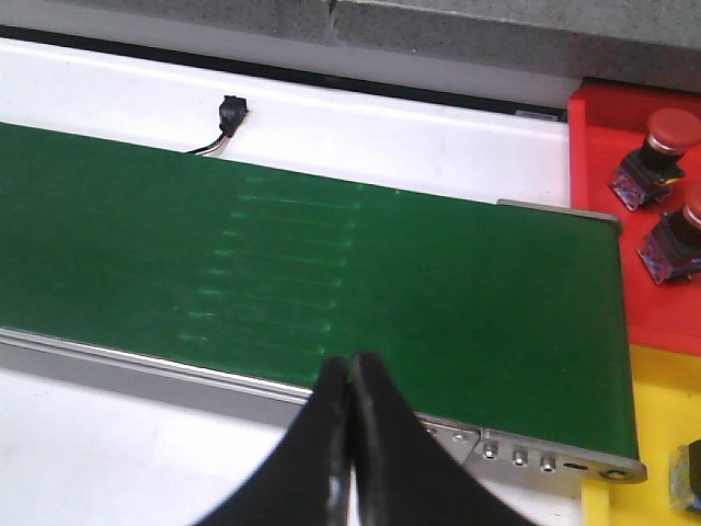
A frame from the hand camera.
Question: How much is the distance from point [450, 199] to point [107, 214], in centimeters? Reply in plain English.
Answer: A string stretched from point [450, 199] to point [107, 214] would measure 22.2 cm.

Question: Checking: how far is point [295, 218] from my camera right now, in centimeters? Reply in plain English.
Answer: From the lens, point [295, 218] is about 34.6 cm away.

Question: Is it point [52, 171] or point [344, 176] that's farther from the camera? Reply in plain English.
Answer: Of point [52, 171] and point [344, 176], the one farther from the camera is point [344, 176].

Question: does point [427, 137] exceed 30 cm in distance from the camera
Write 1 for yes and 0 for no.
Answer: 1

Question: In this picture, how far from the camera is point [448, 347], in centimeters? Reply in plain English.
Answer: The range from the camera to point [448, 347] is 29.6 cm.

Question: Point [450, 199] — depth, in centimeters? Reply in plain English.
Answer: Point [450, 199] has a depth from the camera of 35.5 cm.

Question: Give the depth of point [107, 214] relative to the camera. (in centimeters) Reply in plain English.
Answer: From the viewpoint of this photo, point [107, 214] is 34.7 cm away.

